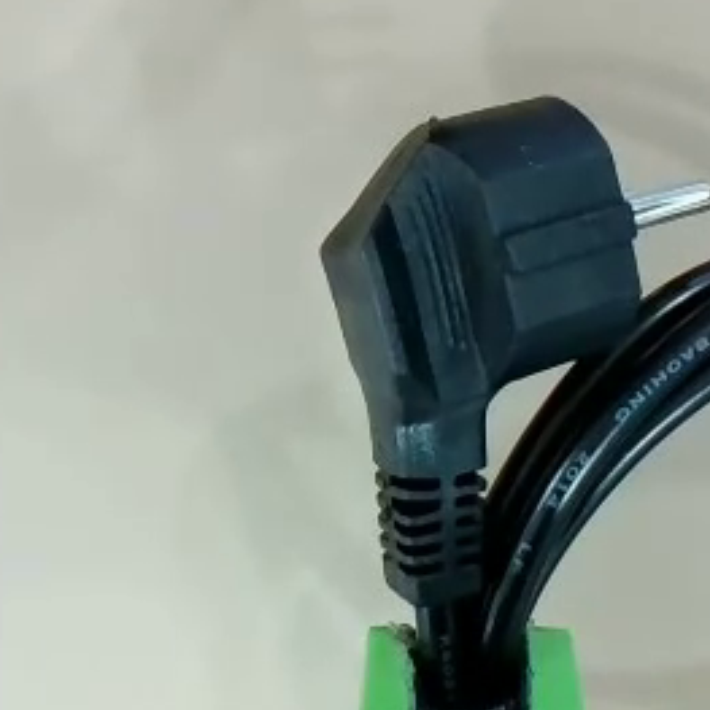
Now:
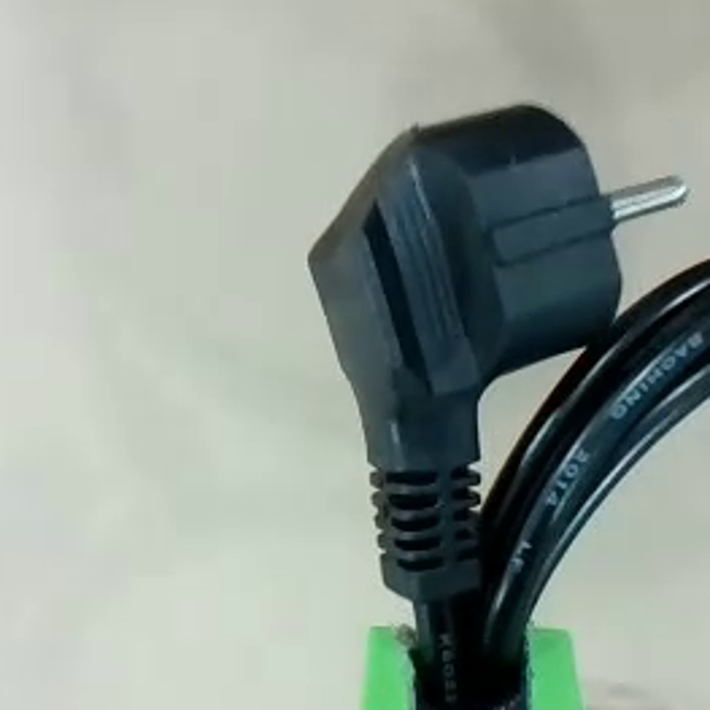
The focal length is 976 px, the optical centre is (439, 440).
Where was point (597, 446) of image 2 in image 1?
moved
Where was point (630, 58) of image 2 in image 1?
out of view
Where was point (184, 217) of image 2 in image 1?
out of view
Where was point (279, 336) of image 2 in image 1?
out of view
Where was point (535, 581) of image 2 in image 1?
on the gripper
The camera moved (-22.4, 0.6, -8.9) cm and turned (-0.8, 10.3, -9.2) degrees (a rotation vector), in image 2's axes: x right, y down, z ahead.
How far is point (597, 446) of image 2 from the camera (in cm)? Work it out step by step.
Same point in image 1: it moved, so can't triangulate
Estimated depth ~ 13.1 cm
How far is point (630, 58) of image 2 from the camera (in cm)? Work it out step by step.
Same point in image 1: out of view, so can't triangulate
Estimated depth ~ 26.9 cm
